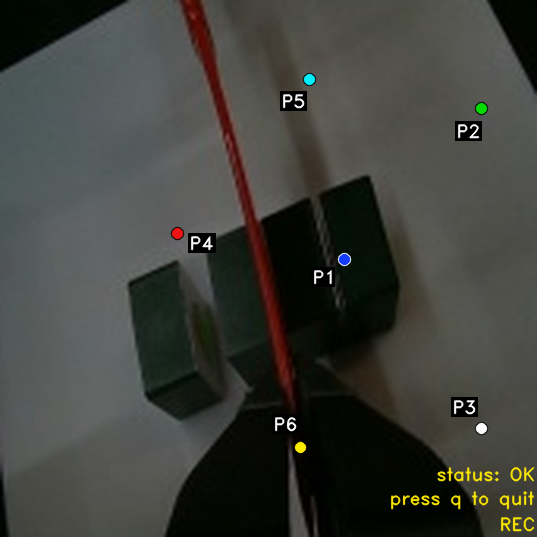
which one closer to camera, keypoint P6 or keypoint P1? keypoint P6
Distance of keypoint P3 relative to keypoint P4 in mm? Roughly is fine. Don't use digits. one hundred forty-nine millimetres
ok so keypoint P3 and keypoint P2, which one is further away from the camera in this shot keypoint P2
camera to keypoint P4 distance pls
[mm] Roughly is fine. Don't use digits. two hundred thirty-five millimetres
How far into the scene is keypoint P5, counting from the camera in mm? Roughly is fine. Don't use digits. two hundred forty-seven millimetres
